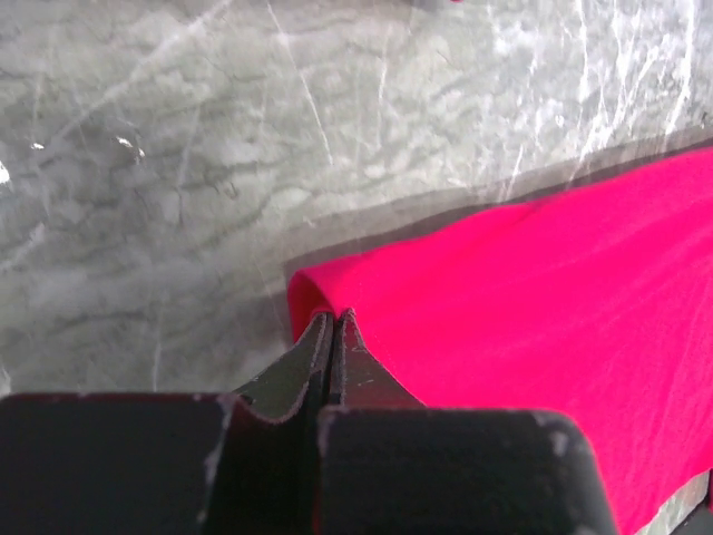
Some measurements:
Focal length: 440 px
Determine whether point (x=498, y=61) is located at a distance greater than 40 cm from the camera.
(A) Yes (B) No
B

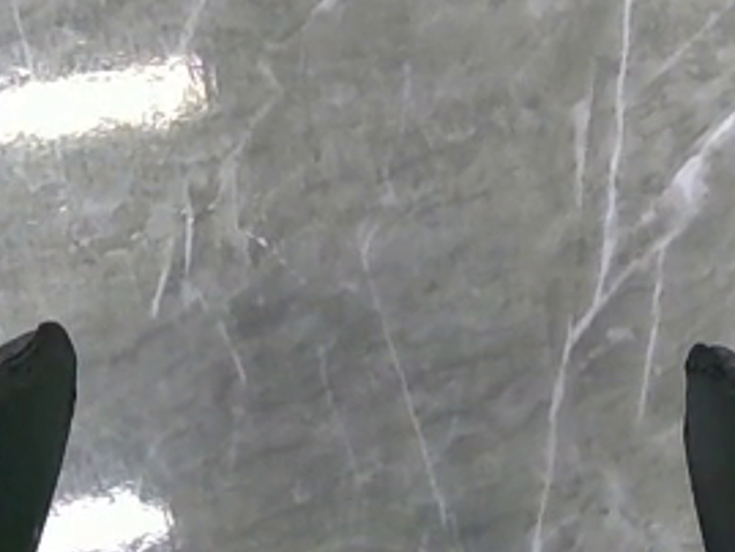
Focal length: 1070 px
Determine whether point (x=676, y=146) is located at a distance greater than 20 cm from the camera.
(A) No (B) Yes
B

